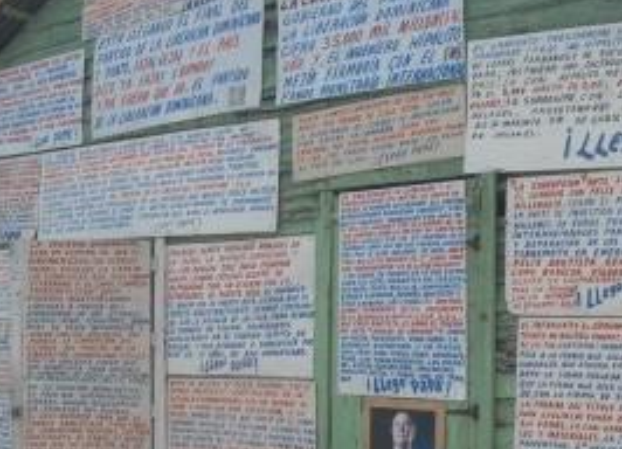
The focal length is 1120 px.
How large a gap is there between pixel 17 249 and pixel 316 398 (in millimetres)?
2362

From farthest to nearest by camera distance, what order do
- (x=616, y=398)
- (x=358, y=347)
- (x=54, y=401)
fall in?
1. (x=54, y=401)
2. (x=358, y=347)
3. (x=616, y=398)

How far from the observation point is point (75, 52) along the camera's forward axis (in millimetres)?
8154

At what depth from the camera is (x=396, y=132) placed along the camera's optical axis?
5.94 m

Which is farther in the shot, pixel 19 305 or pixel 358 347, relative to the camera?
pixel 19 305

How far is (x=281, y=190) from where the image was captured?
6.54m

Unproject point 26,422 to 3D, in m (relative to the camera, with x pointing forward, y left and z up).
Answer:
(7.05, 1.78, -1.24)

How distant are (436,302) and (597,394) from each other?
3.27 feet

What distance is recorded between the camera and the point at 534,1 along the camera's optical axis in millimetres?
5530

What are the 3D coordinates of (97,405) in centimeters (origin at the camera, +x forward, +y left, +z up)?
(708, 135, -115)

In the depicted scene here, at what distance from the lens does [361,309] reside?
5.96 m

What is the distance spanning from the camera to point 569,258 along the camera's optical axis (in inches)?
203

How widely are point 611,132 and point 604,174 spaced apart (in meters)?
0.20

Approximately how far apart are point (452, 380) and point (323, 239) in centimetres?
116

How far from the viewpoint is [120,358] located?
716 centimetres

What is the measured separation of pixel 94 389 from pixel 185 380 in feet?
1.98

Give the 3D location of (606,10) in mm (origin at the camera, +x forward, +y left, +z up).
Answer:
(5250, -1384, 998)

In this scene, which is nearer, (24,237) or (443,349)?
(443,349)

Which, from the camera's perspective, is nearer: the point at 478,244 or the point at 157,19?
the point at 478,244

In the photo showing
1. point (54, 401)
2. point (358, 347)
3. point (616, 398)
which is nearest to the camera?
point (616, 398)

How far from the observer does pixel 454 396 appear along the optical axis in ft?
18.1

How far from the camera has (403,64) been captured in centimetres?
598

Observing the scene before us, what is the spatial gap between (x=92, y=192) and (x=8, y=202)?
1.08 metres
